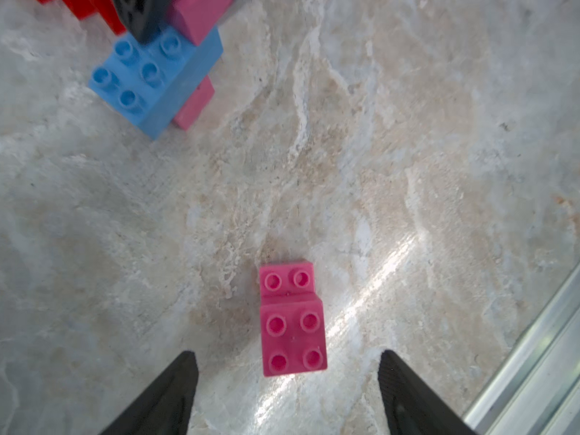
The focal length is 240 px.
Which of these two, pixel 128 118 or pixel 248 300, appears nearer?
pixel 128 118

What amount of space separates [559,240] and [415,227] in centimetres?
10.5

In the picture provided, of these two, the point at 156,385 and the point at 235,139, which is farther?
the point at 235,139

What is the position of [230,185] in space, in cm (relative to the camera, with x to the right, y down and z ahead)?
(-3.9, -1.9, 15.9)

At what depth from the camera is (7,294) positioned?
14.4 centimetres

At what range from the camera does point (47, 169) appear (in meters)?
0.152

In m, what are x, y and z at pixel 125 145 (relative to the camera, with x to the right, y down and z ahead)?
(-0.105, -0.043, 0.156)

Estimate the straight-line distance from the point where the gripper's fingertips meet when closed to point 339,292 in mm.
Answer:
72

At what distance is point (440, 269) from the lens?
6.47 inches

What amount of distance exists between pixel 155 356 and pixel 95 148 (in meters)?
0.128

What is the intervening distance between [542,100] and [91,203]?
0.318 meters

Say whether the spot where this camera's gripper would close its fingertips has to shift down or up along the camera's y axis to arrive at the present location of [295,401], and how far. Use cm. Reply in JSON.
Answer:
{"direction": "down", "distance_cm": 5.6}

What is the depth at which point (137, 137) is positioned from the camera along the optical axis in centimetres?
15.7

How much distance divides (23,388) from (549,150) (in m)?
0.373

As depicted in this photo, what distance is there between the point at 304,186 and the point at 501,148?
0.472 ft

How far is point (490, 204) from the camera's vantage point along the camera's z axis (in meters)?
0.171

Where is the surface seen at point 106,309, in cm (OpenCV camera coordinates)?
(-11.2, 5.3, 14.8)

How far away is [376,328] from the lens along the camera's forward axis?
158mm

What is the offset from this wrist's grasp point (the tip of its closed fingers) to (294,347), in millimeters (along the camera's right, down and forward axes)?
(2, 6, 21)

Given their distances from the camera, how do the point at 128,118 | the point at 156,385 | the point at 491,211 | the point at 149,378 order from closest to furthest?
1. the point at 156,385
2. the point at 128,118
3. the point at 149,378
4. the point at 491,211

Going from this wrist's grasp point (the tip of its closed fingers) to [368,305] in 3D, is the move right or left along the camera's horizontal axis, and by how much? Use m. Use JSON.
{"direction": "right", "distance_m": 0.051}

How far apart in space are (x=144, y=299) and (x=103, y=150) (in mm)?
92

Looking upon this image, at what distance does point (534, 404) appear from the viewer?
0.161 meters

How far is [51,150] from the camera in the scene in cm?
15.3

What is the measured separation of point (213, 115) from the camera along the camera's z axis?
162 millimetres

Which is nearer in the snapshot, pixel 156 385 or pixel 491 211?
pixel 156 385

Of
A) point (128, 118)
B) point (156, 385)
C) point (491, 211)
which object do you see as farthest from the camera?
point (491, 211)
